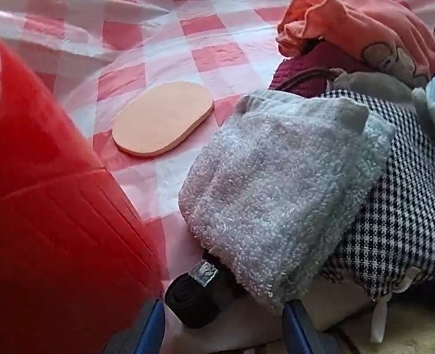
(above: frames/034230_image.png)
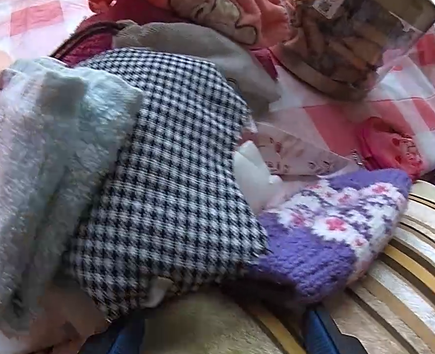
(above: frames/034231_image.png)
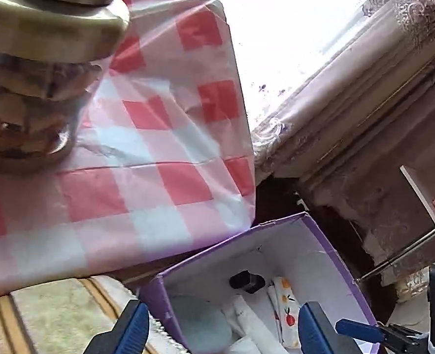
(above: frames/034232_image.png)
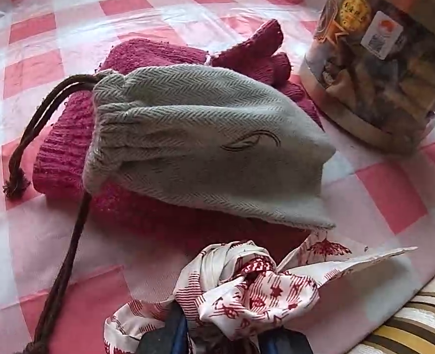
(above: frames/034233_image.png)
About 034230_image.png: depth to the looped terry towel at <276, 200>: 12.2 cm
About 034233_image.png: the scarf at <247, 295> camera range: 9.4 cm
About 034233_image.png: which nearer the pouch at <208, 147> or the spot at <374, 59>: the pouch at <208, 147>
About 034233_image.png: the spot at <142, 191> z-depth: 12.3 cm
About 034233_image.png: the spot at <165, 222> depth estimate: 14.4 cm
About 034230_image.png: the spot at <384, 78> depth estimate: 18.4 cm
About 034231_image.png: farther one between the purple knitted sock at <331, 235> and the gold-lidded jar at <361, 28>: the gold-lidded jar
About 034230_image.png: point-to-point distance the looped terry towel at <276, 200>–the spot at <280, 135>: 3.1 cm
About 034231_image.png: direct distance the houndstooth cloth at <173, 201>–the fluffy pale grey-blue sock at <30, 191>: 4.5 cm
